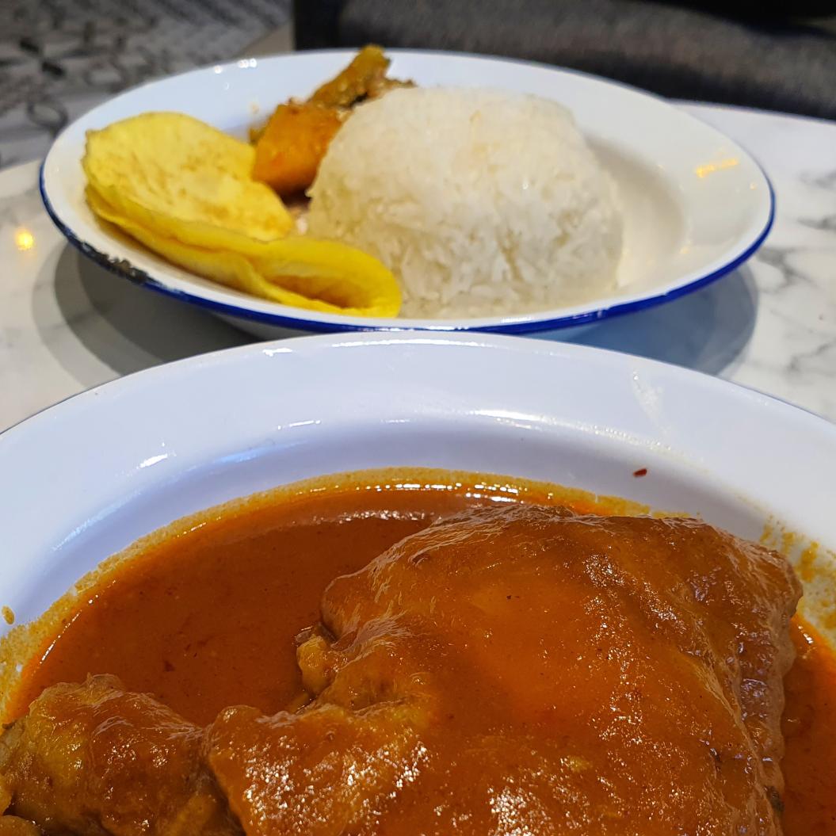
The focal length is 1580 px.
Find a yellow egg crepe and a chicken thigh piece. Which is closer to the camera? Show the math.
Yellow egg crepe: pixel (223, 216), depth ≈ 50.0 cm
Chicken thigh piece: pixel (472, 786), depth ≈ 29.2 cm
Compare the depths: 29.2 < 50.0
Answer: chicken thigh piece
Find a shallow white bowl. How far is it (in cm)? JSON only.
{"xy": [622, 127], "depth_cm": 54.8}
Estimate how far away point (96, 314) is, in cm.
47.0
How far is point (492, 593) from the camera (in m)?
0.323
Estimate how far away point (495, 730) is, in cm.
30.0
